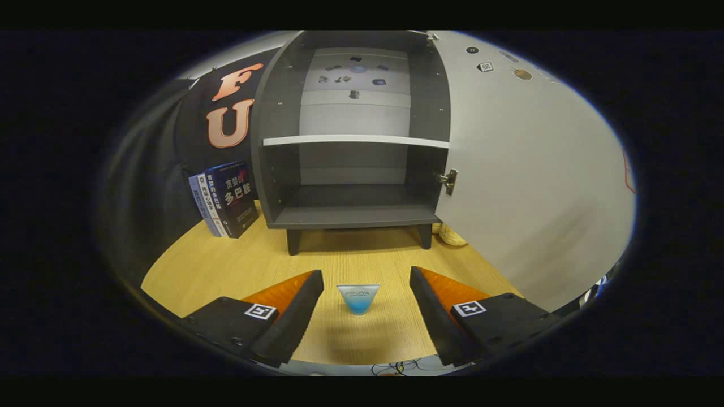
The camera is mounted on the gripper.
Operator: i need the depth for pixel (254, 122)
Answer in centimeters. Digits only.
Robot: 20.8
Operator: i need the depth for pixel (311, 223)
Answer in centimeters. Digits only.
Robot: 31.0
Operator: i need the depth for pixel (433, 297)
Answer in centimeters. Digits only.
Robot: 9.1
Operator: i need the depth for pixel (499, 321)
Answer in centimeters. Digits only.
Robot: 4.9
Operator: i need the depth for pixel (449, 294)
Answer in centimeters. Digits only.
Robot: 9.2
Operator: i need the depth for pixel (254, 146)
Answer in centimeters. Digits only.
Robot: 22.5
